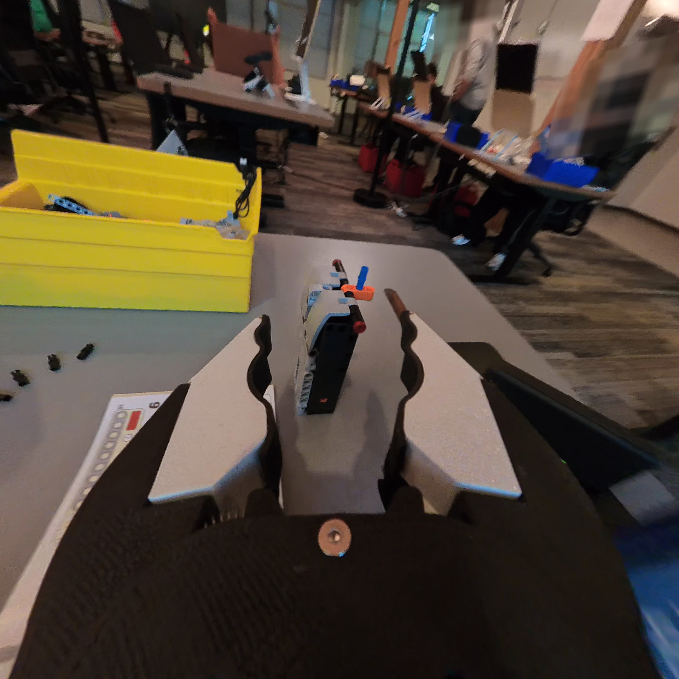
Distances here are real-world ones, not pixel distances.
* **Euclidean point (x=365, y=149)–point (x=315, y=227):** 8.0 ft
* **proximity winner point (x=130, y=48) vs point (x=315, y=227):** point (x=130, y=48)
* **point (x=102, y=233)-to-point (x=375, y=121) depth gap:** 12.7 ft
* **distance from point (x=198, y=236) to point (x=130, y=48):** 6.0 ft
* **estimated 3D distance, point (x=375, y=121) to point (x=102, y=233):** 16.4 ft
